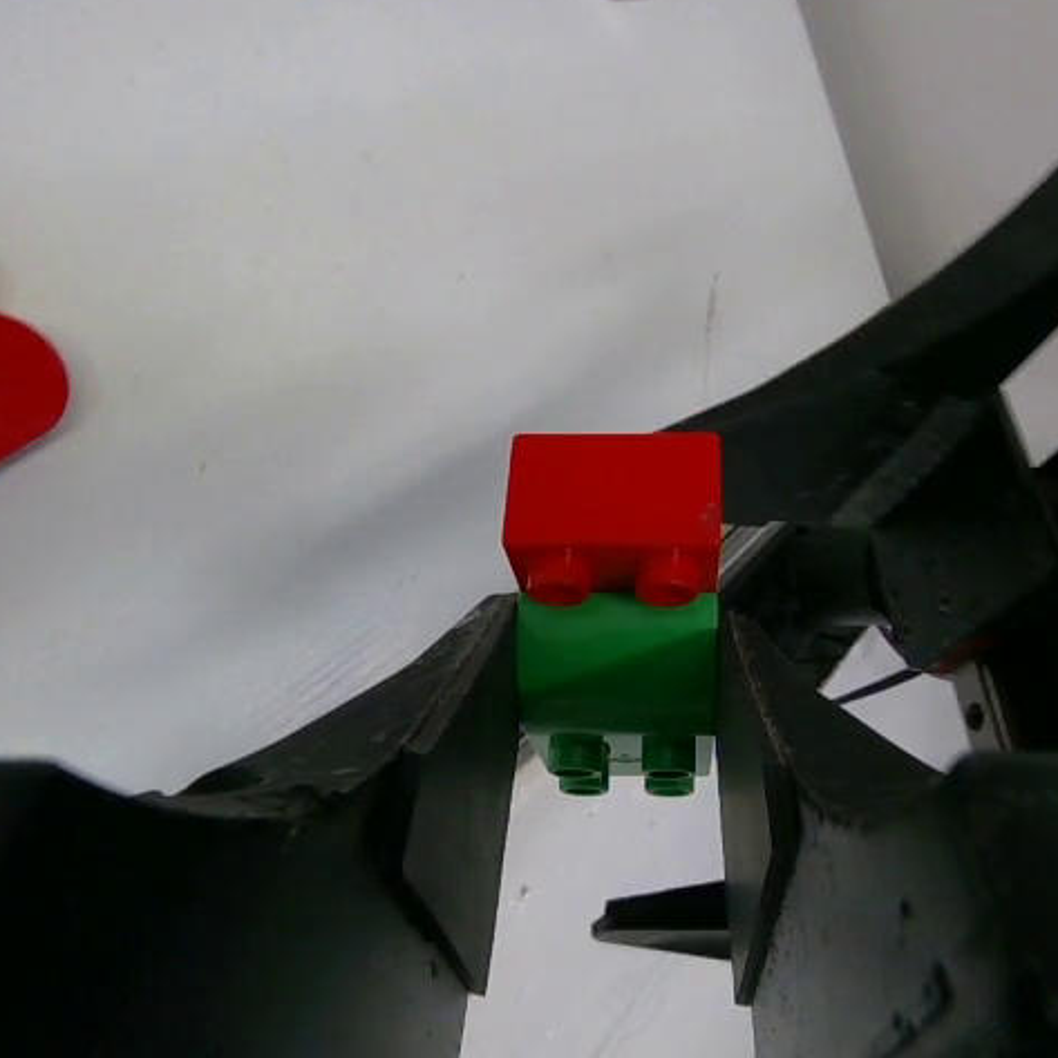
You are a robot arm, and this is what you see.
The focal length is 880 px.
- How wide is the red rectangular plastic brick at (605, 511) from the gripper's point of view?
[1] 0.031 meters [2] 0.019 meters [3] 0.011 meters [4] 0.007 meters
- 1
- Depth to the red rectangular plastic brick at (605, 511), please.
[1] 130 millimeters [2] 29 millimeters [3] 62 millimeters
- 1
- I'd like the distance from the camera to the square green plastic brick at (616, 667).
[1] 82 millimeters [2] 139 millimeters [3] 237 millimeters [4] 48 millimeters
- 2
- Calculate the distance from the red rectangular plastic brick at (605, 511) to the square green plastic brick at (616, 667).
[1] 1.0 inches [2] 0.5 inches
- 1
